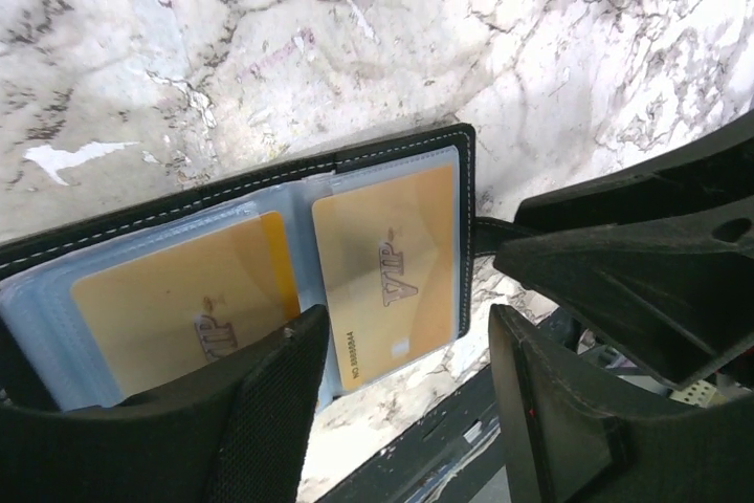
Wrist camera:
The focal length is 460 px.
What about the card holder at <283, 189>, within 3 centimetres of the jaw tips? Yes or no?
No.

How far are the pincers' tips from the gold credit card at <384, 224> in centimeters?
I estimate 3.4 centimetres.

